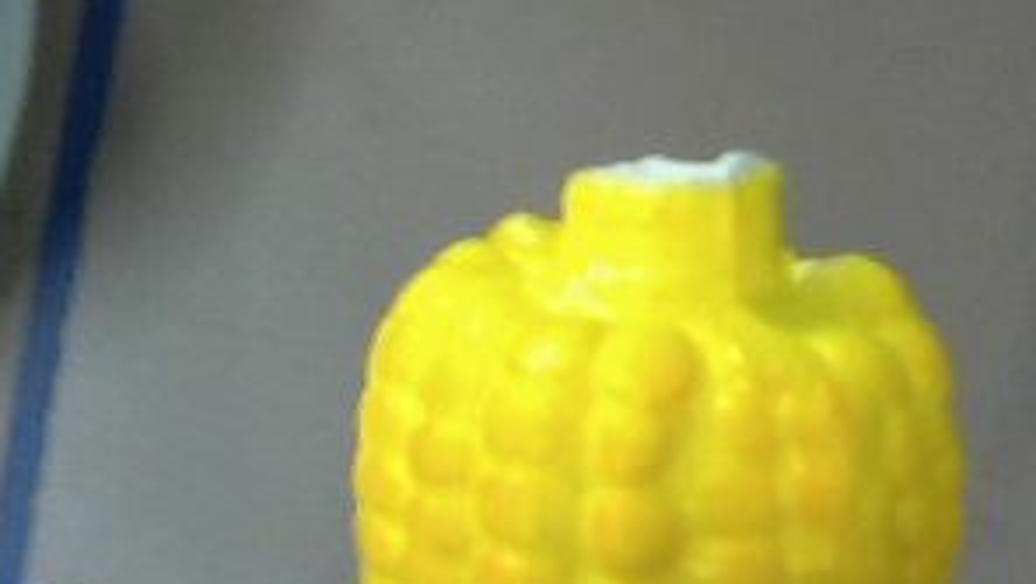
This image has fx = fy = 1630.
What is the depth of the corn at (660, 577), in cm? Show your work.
True size ≈ 4.6 cm
Endpoints: (362, 577), (946, 577)
Apparent size = 946 - 362 = 584 px
Distance from the camera = focal length × true size / apparent size = 1630 × 4.6 / 584 = 12.8 cm
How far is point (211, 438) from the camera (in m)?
0.374
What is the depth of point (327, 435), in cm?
37.1
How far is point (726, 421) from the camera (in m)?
0.118
